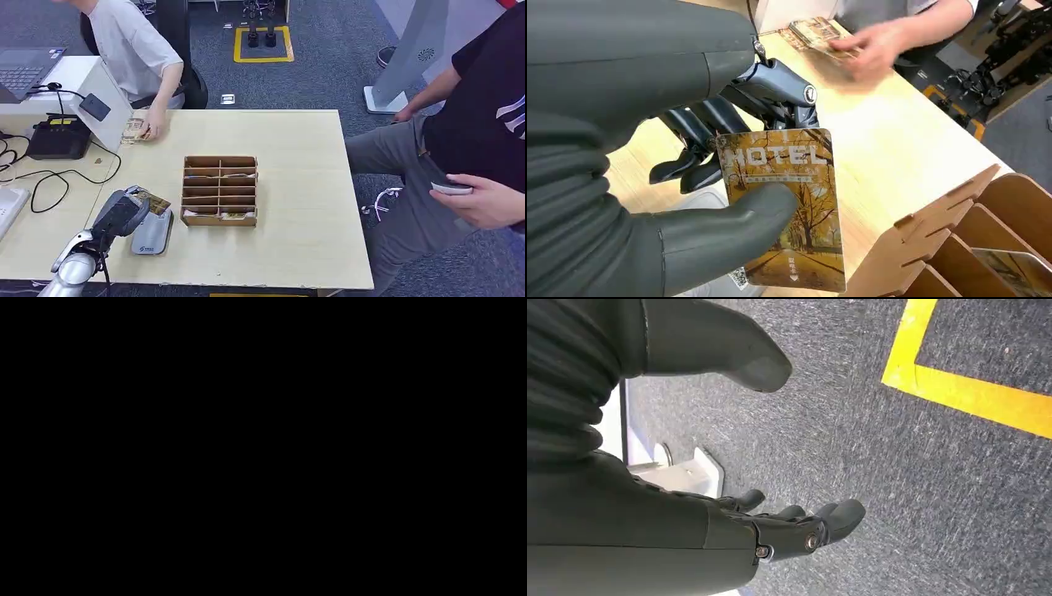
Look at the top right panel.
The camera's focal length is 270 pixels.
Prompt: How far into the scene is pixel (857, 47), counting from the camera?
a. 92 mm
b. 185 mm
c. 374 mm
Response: c.

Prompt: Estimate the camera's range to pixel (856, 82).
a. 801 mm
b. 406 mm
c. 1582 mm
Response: b.

